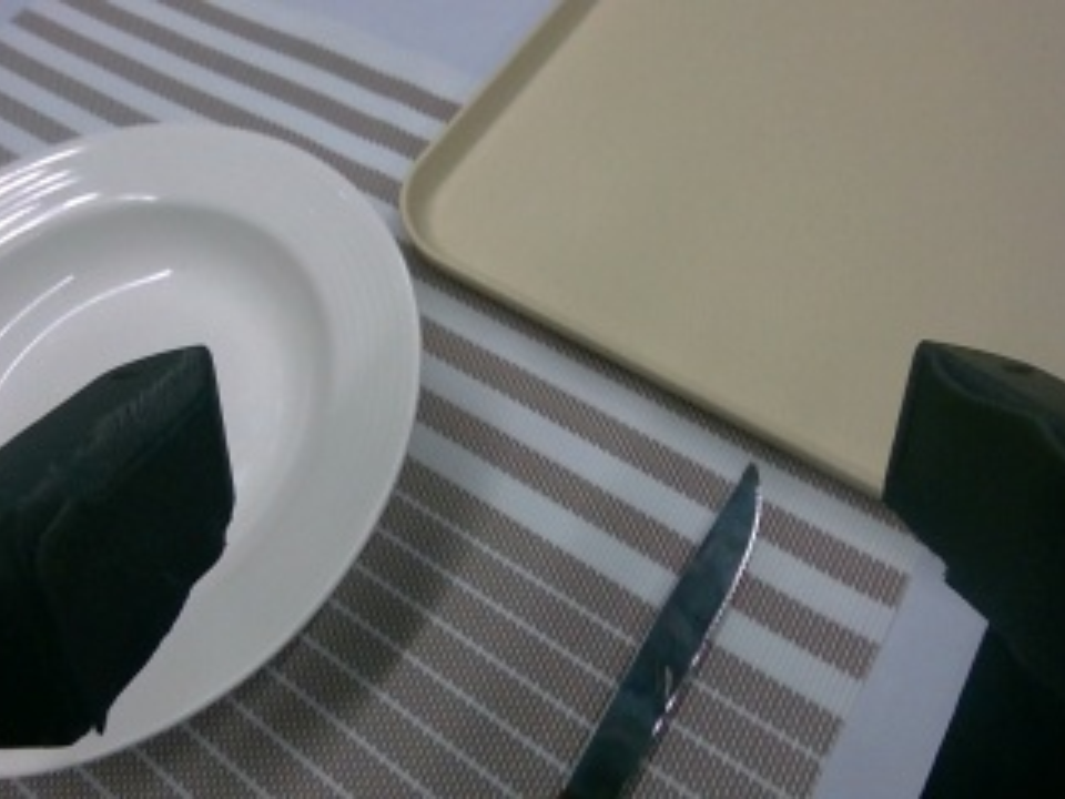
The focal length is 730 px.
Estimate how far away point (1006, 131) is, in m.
0.272
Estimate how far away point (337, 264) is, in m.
0.235
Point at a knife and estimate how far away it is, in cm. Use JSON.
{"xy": [677, 644], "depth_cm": 19.9}
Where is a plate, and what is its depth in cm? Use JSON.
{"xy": [68, 311], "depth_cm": 26.2}
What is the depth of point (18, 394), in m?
0.249
